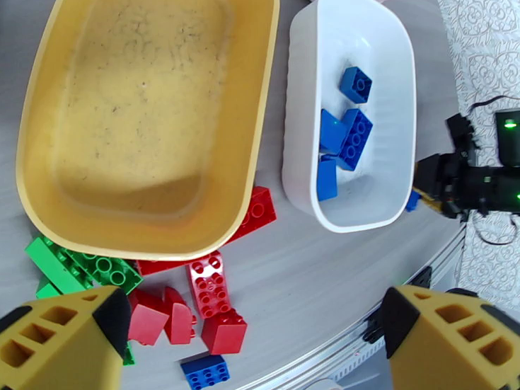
**Which way in the image should the red bricks seen at 209,289 be dragged so it ends up nearer the green bricks seen at 95,267, right or left?**
left

**If the gripper moved sideways into the loose blue brick seen at 205,371, which side of the gripper, left or right, would trail behind the contact, as the camera sees it?**
right

**To start with the rightmost of the two items in the image, which should the arm pick up, the green bricks seen at 95,267 or the loose blue brick seen at 205,371?**
the loose blue brick

